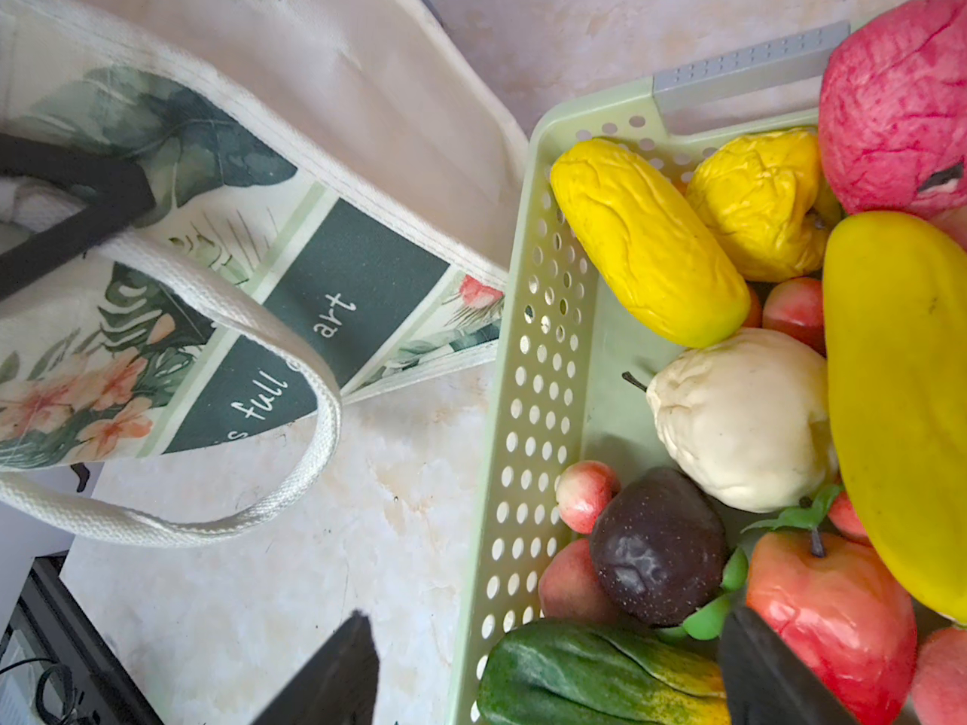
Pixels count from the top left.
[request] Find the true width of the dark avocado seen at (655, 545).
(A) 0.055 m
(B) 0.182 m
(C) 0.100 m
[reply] A
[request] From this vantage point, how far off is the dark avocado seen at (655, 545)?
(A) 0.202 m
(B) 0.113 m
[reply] A
